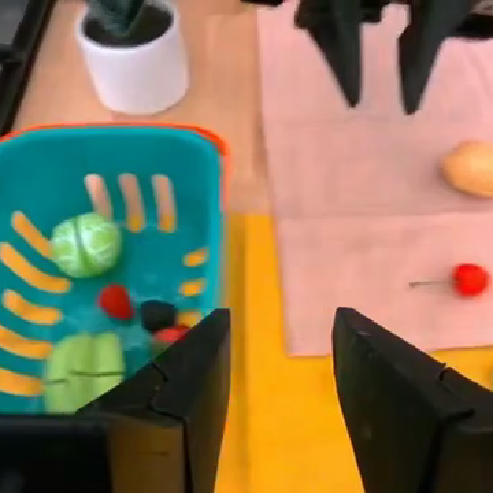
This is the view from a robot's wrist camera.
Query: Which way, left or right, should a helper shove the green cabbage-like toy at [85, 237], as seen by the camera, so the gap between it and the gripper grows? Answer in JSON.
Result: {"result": "left"}
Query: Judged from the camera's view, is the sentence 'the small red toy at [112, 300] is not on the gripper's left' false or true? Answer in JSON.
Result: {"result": "false"}
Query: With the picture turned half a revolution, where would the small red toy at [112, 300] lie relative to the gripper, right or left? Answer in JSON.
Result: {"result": "right"}
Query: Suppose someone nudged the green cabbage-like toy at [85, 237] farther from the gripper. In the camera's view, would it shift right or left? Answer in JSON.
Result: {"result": "left"}
